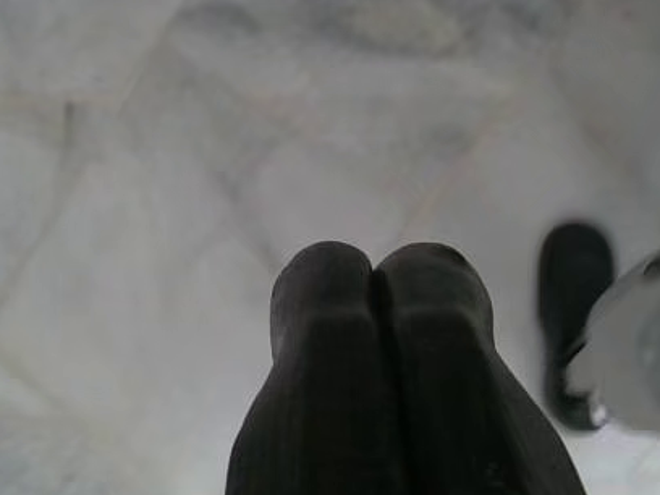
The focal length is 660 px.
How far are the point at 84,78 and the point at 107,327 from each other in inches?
10.05

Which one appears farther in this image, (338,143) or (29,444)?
(29,444)

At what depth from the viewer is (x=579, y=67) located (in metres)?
0.61

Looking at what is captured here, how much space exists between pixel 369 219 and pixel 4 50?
0.42 metres

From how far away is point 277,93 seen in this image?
2.141ft

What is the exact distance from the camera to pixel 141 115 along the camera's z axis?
26.54 inches

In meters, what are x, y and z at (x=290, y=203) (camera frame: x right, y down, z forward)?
(-0.038, -0.043, 0.654)

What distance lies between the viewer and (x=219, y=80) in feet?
2.17

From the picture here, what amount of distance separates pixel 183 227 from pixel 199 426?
0.20 m

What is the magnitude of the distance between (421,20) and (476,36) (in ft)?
0.17

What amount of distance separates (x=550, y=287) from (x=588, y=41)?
225 millimetres

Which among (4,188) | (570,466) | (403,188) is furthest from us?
(4,188)

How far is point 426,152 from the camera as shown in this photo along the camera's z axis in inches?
24.87

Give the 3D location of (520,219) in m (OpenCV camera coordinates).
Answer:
(0.176, -0.026, 0.623)

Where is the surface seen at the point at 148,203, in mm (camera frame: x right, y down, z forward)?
(-183, -45, 676)

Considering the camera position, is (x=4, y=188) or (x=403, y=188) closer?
(x=403, y=188)

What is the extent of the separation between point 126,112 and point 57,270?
0.18m

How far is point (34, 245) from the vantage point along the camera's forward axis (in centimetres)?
69.6

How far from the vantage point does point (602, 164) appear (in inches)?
24.02

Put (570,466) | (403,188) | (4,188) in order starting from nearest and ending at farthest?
(570,466) → (403,188) → (4,188)

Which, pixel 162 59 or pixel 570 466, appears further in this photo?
pixel 162 59

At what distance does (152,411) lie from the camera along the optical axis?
0.68m

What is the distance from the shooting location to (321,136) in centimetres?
64.7
